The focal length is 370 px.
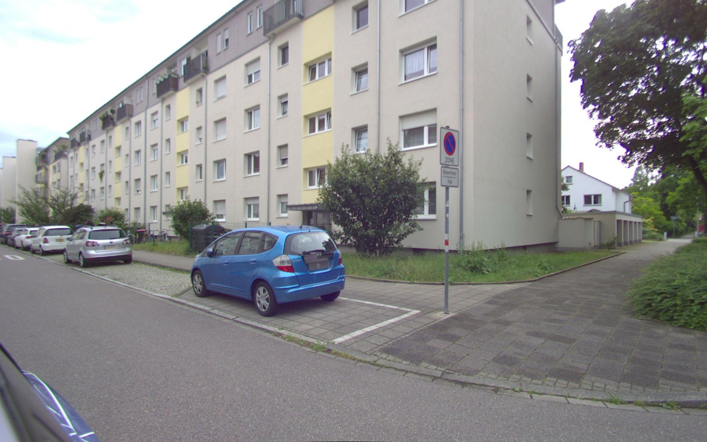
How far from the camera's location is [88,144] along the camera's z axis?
4837 cm

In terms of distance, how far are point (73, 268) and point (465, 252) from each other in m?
15.0

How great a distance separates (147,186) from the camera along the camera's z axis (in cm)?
3401

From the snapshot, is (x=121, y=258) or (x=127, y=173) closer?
(x=121, y=258)

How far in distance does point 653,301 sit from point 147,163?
37.3 m

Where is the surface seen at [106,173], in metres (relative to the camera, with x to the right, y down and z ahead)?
(-27.93, -5.22, 42.59)

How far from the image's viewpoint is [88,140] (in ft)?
157

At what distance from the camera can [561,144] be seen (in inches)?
887

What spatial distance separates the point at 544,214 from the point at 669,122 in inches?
262

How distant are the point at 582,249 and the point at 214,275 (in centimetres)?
2131

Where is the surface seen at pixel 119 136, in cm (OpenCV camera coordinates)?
(-2488, -875, 3991)

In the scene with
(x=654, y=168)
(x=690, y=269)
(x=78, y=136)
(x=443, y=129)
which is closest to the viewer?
(x=443, y=129)

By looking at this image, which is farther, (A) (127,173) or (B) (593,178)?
(B) (593,178)

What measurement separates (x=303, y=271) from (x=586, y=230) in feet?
69.1

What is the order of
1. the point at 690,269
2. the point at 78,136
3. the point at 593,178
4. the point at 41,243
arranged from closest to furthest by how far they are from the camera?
1. the point at 690,269
2. the point at 41,243
3. the point at 593,178
4. the point at 78,136

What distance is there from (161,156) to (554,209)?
1198 inches

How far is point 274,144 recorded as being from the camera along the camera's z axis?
21.0m

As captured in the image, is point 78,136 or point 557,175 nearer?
point 557,175

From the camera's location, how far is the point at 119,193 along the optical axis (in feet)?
130

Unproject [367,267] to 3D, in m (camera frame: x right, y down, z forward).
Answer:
(0.56, 1.33, 10.59)

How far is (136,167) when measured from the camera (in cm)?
3610

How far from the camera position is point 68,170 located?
182 feet

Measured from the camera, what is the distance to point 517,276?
31.5 ft
